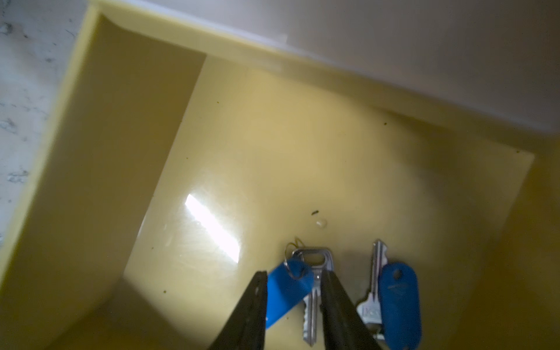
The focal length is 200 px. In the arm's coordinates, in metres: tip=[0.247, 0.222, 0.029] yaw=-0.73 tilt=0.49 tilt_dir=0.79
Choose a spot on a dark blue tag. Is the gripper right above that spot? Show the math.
Dark blue tag: at (400, 303)
Going straight down, the gripper lands at: (288, 269)
Offset right in the image ≈ 0.063 m
Offset up in the image ≈ -0.018 m
Image right, in the arm's axes = (cos(yaw), sin(yaw)) = (cos(-0.73), sin(-0.73)) = (0.745, -0.667)
Image up, in the arm's axes = (-sin(yaw), cos(yaw)) = (0.667, 0.745)
Move = offset right · image right + offset up · image up = 0.063 · (0.745, -0.667) + (-0.018) · (0.667, 0.745) = (0.035, -0.055) m
New position = tip + move = (0.247, 0.222) + (0.035, -0.055) = (0.282, 0.167) m
Length of the move = √(0.035² + (-0.055)²) = 0.065 m
Lined up (within 0.02 m)? 0.065 ≥ 0.02, so no
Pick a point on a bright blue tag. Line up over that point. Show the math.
Bright blue tag: at (287, 285)
Going straight down, the gripper lands at: (288, 269)
Offset right in the image ≈ 0.000 m
Offset up in the image ≈ -0.008 m
Image right, in the arm's axes = (cos(yaw), sin(yaw)) = (cos(-0.73), sin(-0.73)) = (0.745, -0.667)
Image up, in the arm's axes = (-sin(yaw), cos(yaw)) = (0.667, 0.745)
Move = offset right · image right + offset up · image up = 0.000 · (0.745, -0.667) + (-0.008) · (0.667, 0.745) = (-0.005, -0.006) m
New position = tip + move = (0.247, 0.222) + (-0.005, -0.006) = (0.242, 0.216) m
Length of the move = √((-0.005)² + (-0.006)²) = 0.008 m
Lined up before moving (within 0.02 m)? 0.008 < 0.02, so yes
